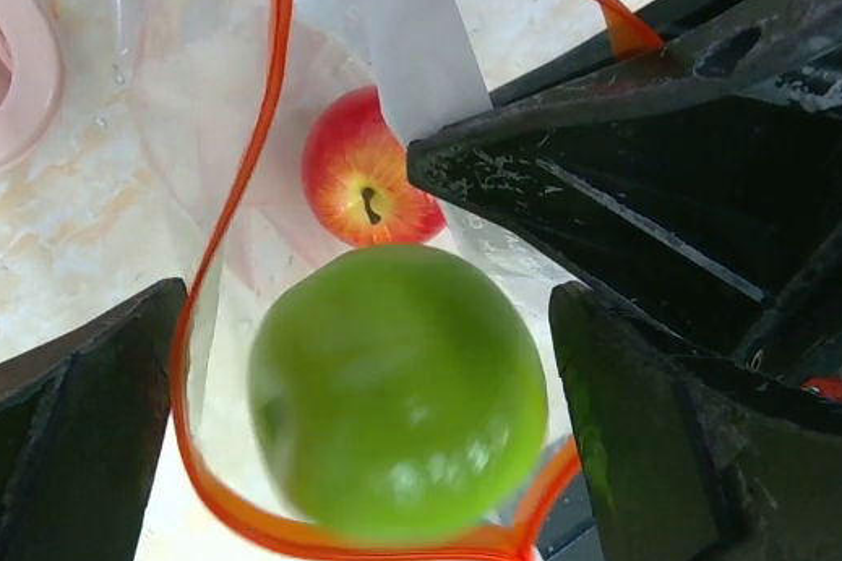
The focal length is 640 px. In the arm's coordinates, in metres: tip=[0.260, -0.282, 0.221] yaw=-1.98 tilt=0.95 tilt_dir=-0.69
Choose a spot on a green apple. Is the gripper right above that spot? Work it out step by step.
Green apple: pixel (396, 381)
Going straight down, the gripper lands at: (370, 298)
Gap right in the picture ≈ -0.002 m
Gap up in the picture ≈ -0.015 m
Picture right, in the arm's axes = (cos(yaw), sin(yaw)) = (cos(-1.98), sin(-1.98)) = (-0.398, -0.917)
Picture up, in the arm's axes = (-sin(yaw), cos(yaw)) = (0.917, -0.398)
Move = gap right · picture right + gap up · picture up = -0.002 · (-0.398, -0.917) + (-0.015) · (0.917, -0.398) = (-0.013, 0.008) m
Goal = tip + move = (0.260, -0.282) + (-0.013, 0.008) = (0.247, -0.274) m
Distance to move = √((-0.013)² + 0.008²) = 0.015 m
Lined up (within 0.02 m)? 0.015 < 0.02, so yes
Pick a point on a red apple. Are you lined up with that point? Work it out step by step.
Red apple: pixel (360, 195)
Going straight down, the gripper lands at: (370, 298)
Gap right in the picture ≈ 0.044 m
Gap up in the picture ≈ 0.033 m
Picture right, in the arm's axes = (cos(yaw), sin(yaw)) = (cos(-1.98), sin(-1.98)) = (-0.398, -0.917)
Picture up, in the arm's axes = (-sin(yaw), cos(yaw)) = (0.917, -0.398)
Move = gap right · picture right + gap up · picture up = 0.044 · (-0.398, -0.917) + 0.033 · (0.917, -0.398) = (0.013, -0.053) m
Goal = tip + move = (0.260, -0.282) + (0.013, -0.053) = (0.273, -0.335) m
Distance to move = √(0.013² + (-0.053)²) = 0.055 m
Lined up (within 0.02 m)? 0.055 ≥ 0.02, so no
